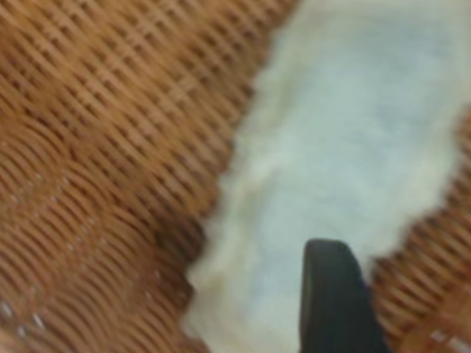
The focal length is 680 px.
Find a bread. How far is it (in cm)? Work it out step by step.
Position in the image: (361, 115)
Opposite edges: (238, 128), (444, 200)
Size in pixels = sqrt((444 - 238)^2 + (200 - 128)^2) = 218 px
Physical size: about 6.4 cm
Distance = focal length * physical size / size in pixels = 680 * 6.4 / 218 = 20.0 cm
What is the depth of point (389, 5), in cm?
19.8
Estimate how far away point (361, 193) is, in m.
0.200
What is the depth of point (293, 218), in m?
0.202
